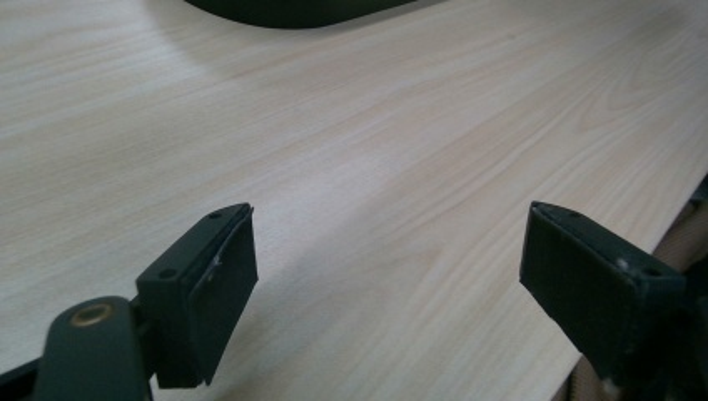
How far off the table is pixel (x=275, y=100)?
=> 0 mm
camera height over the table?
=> 134 mm
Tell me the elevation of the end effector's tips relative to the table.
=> 36 mm
